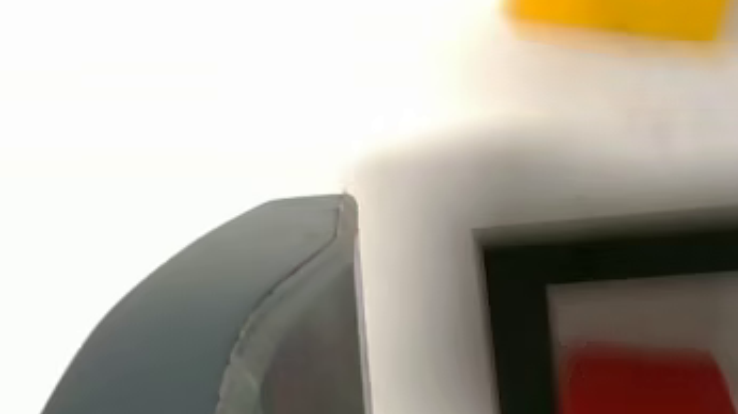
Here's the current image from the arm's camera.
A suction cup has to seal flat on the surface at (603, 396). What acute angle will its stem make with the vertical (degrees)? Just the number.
87

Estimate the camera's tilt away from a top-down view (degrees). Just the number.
23

